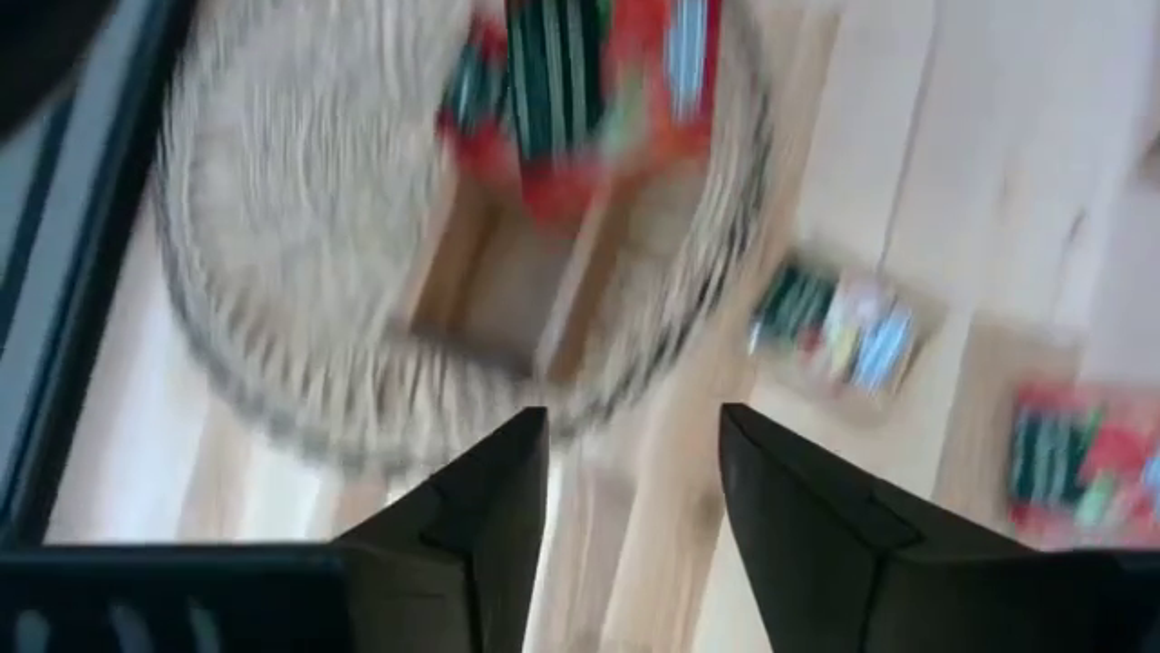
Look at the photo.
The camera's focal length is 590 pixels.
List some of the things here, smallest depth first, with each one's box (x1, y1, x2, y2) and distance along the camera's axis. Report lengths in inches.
red snack packet: [1008, 381, 1160, 550]; 9.9 in
red snack packet: [437, 15, 518, 187]; 10.0 in
wooden box: [402, 176, 634, 381]; 12.2 in
round woven placemat: [152, 0, 772, 479]; 13.7 in
black metal frame: [0, 0, 196, 546]; 14.5 in

